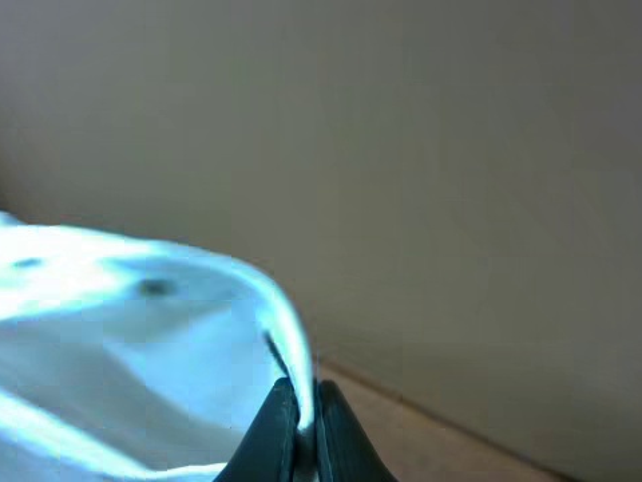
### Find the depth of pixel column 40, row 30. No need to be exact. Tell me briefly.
Estimated at 55 cm.

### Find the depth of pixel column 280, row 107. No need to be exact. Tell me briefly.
Estimated at 45 cm.

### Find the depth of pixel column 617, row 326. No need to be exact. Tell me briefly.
Estimated at 42 cm.

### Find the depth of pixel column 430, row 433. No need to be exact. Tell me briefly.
Estimated at 64 cm.

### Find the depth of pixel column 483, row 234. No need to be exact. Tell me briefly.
Estimated at 43 cm.

